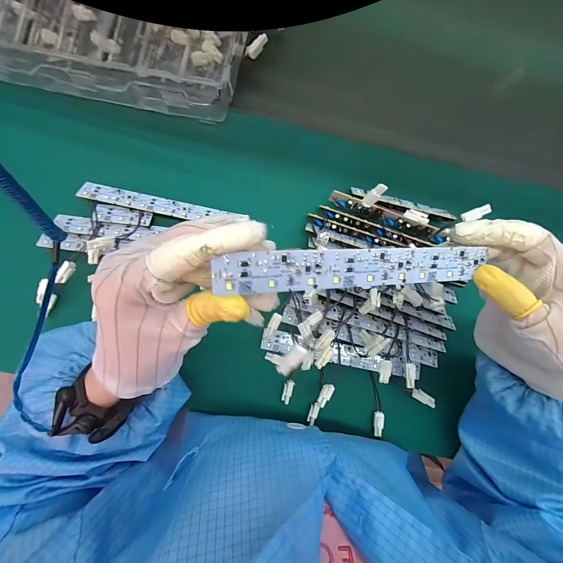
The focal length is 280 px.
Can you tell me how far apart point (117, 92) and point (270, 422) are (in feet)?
1.188

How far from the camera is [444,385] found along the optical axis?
337 mm

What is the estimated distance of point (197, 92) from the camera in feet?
1.074

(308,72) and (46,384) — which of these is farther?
(308,72)

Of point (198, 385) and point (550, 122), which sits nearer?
point (198, 385)

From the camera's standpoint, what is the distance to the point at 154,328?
15.0 centimetres

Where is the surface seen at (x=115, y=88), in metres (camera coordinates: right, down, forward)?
(-0.164, -0.190, 0.274)

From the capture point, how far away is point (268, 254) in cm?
15.0

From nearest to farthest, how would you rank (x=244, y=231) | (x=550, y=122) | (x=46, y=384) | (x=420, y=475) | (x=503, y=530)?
(x=244, y=231) < (x=46, y=384) < (x=503, y=530) < (x=420, y=475) < (x=550, y=122)

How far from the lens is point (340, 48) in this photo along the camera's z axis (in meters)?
0.462

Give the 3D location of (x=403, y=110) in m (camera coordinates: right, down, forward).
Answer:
(0.202, -0.283, 0.459)

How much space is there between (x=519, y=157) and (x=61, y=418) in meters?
0.843

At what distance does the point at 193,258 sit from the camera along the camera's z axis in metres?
0.136

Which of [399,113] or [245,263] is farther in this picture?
[399,113]

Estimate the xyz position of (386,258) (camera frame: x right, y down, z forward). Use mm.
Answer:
(66, -14, 174)

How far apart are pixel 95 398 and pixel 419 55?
58.6cm

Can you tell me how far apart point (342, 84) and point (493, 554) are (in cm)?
63.2

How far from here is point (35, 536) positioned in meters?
0.196

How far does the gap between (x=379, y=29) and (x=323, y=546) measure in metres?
0.634

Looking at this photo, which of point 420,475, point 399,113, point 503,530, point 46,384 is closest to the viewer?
point 46,384

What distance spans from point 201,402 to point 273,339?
0.399 ft

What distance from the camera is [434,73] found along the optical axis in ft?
1.348

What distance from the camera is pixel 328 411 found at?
0.329 meters
